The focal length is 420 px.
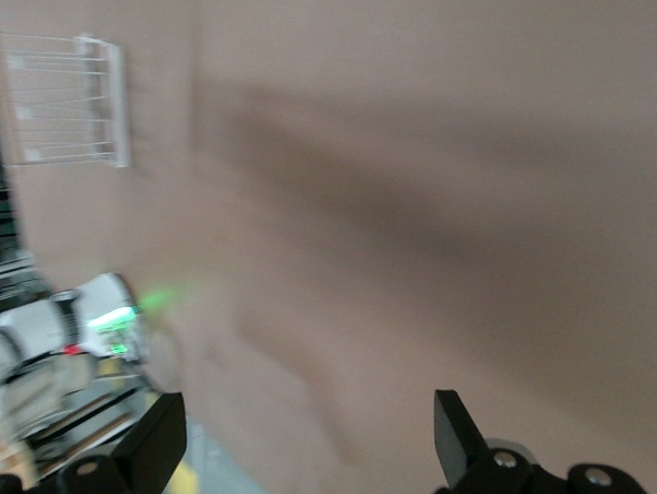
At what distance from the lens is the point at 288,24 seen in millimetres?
522

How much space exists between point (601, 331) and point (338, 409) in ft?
1.31

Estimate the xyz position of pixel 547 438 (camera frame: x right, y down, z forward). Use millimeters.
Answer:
(239, 210, 454)

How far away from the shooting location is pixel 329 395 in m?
0.66

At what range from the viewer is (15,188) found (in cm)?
136.8

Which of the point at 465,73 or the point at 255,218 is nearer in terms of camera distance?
the point at 465,73

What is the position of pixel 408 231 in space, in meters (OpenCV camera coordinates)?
(0.094, -0.019, 0.494)

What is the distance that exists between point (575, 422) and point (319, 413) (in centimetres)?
38.8

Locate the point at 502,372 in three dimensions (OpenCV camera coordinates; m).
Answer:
(0.195, 0.140, 0.466)

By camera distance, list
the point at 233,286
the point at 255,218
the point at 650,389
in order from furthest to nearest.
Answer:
the point at 233,286 > the point at 255,218 > the point at 650,389

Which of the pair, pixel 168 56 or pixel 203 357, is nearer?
pixel 168 56

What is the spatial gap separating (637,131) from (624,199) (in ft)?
0.18

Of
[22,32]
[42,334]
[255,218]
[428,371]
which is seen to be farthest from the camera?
[22,32]

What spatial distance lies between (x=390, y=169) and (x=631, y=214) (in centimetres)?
23.9

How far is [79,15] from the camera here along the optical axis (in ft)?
2.75

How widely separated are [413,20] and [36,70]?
0.83 metres

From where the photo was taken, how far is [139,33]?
0.73 meters

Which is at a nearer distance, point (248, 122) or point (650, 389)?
point (650, 389)

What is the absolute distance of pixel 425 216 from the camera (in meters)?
0.47

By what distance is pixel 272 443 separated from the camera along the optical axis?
2.644 ft

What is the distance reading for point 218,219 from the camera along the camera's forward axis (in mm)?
720

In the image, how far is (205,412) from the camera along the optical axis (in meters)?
0.95

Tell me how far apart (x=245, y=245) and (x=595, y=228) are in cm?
49.7
